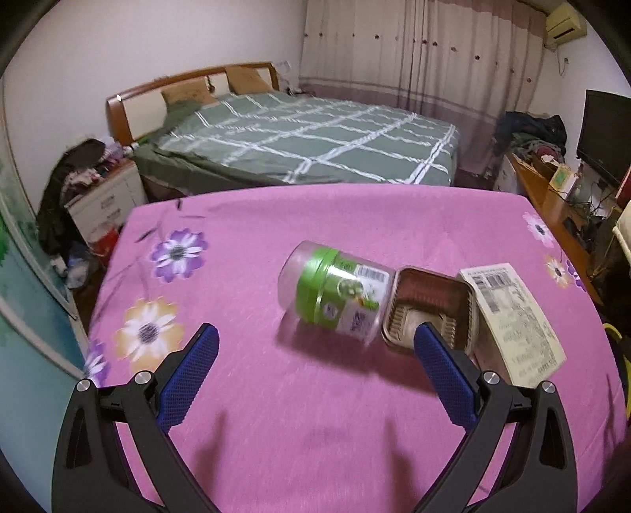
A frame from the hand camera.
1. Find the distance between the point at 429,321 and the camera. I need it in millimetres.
175 millimeters
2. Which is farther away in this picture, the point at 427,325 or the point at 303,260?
the point at 303,260
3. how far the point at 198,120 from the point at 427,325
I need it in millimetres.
1817 millimeters
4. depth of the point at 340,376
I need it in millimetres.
147 millimeters
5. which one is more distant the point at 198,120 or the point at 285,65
the point at 285,65
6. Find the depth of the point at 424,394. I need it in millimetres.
134 millimeters
